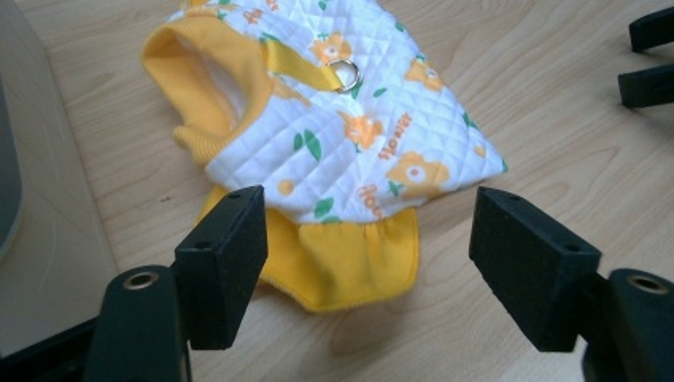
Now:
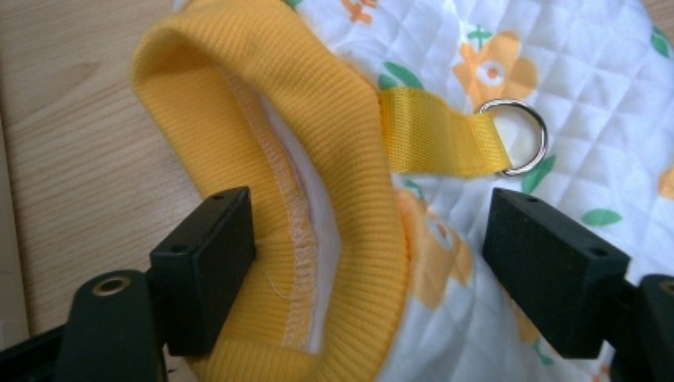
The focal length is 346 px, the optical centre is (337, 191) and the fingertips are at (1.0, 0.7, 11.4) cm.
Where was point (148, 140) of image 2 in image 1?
[148, 104]
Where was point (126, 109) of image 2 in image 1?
[132, 92]
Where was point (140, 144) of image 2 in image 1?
[143, 106]
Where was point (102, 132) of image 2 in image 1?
[119, 103]
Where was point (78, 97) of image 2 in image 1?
[103, 89]
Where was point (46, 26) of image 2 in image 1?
[80, 58]
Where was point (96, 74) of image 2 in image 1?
[112, 78]
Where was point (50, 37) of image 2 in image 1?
[83, 63]
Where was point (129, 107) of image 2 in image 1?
[134, 91]
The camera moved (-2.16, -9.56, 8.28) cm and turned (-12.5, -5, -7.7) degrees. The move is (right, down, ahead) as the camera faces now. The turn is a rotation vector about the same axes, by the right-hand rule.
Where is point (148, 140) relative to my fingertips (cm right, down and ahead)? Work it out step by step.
Same point in image 1: (148, 104)
Lens distortion: small
Without the rotation = (148, 104) rotated by (12.5, 5, 7.7) degrees = (190, -1)
Disparity in y = -1 − 140 = -141 px
Pixels from centre = -1 − 191 = -192 px
Depth = (focal length × move down − pixels from centre × move ahead) ÷ disparity = (346 × (-9.56) − (-192) × 8.28) ÷ (-141) = (-3307.76 − (-1589.76)) ÷ (-141) = -1718 ÷ (-141) = 12.2 cm
Right of the camera = (x − centre x) × depth ÷ focal length = (148 − 337) × 12.2 ÷ 346 = -6.7 cm
Down from the camera = (y − centre y) × depth ÷ focal length = (140 − 191) × 12.2 ÷ 346 = -1.8 cm
From the fingertips = (right, down, depth) − fingertips = (-6.7, -1.8, 12.2) − (1.0, 0.7, 11.4) = (-7.7, -2.5, 0.8) cm
Would closing now pinch that exact spot? no
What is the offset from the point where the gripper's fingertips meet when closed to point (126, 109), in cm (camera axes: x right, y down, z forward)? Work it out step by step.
Same point in image 1: (132, 92)
Lens distortion: small
Without the rotation = (132, 92) rotated by (12.5, 5, 7.7) degrees = (174, -17)
Disparity in y = -17 − 109 = -126 px
Pixels from centre = -17 − 191 = -208 px
Depth = (focal length × move down − pixels from centre × move ahead) ÷ disparity = (346 × (-9.56) − (-208) × 8.28) ÷ (-126) = (-3307.76 − (-1722.24)) ÷ (-126) = -1585.52 ÷ (-126) = 12.6 cm
Right of the camera = (x − centre x) × depth ÷ focal length = (126 − 337) × 12.6 ÷ 346 = -7.7 cm
Down from the camera = (y − centre y) × depth ÷ focal length = (109 − 191) × 12.6 ÷ 346 = -3.0 cm
From the fingertips = (right, down, depth) − fingertips = (-7.7, -3.0, 12.6) − (1.0, 0.7, 11.4) = (-8.7, -3.7, 1.2) cm
Would closing now pinch that exact spot? no
